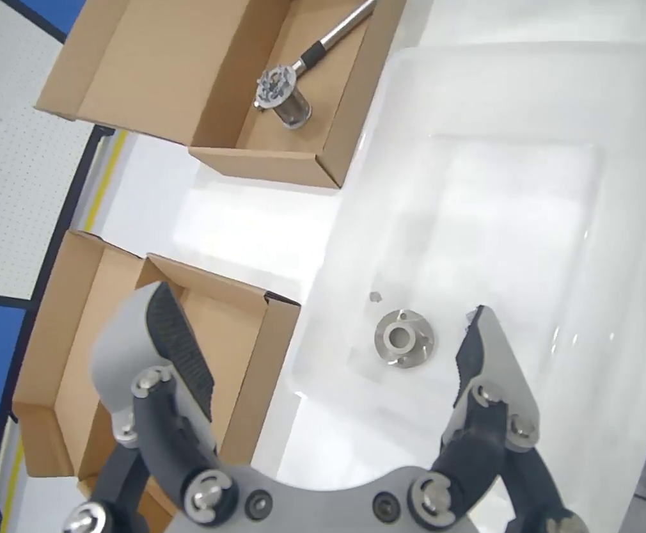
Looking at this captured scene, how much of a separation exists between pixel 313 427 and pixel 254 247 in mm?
225

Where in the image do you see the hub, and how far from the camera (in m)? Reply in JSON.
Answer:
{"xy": [405, 340], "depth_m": 0.290}

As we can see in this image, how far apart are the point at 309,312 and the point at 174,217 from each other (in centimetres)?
29.9

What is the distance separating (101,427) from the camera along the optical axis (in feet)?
1.193

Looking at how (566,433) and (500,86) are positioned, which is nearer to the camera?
(566,433)

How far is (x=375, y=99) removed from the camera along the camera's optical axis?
385mm

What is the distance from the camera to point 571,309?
0.255 meters

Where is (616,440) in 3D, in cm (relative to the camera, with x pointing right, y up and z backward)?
(21.8, -12.7, -21.4)

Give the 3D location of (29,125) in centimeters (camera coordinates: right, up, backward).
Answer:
(-151.9, 74.8, -144.8)

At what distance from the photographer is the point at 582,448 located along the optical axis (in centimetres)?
22.3

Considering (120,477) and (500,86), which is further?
(500,86)

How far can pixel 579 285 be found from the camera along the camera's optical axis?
25.7 centimetres

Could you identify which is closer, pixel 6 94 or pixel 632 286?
pixel 632 286

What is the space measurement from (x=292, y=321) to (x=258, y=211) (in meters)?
0.158

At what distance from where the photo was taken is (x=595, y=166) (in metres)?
0.274

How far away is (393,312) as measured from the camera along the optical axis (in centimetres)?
30.3

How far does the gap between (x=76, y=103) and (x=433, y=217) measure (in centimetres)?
55.2

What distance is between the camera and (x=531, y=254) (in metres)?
0.279
